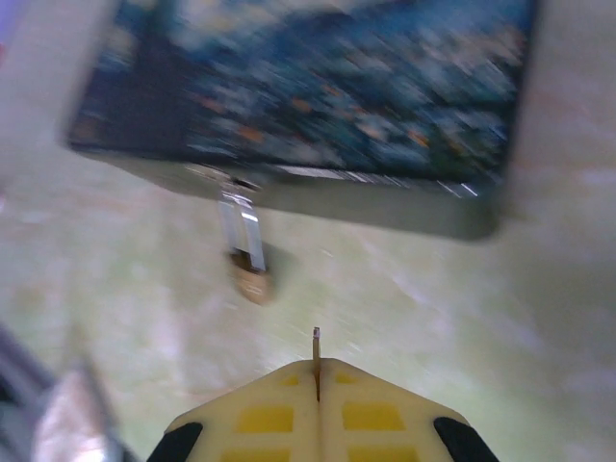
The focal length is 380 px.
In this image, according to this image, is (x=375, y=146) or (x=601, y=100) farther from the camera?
(x=601, y=100)

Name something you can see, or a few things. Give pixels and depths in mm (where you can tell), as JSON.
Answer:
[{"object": "small brass padlock", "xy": [252, 279], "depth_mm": 216}, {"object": "thin dark metal key", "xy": [315, 341]}]

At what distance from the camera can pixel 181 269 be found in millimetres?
270

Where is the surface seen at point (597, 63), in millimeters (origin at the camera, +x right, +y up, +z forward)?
(139, 82, 180)

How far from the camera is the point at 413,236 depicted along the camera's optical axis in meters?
0.200

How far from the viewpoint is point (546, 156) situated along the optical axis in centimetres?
18.0

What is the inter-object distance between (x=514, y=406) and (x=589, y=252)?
75 mm

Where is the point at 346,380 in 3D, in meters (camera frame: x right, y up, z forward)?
(0.008, -0.031, 0.078)

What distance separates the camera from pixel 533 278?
0.171 meters

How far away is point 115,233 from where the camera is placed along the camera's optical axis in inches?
12.32

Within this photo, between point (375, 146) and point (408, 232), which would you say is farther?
point (408, 232)

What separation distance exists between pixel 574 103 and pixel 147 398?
0.308m

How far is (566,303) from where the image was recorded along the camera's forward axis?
0.534ft

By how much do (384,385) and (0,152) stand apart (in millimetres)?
553

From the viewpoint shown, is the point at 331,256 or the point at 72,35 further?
the point at 72,35

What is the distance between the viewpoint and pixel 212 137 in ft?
0.539

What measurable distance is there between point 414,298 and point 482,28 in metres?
0.124

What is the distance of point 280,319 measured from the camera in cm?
22.4
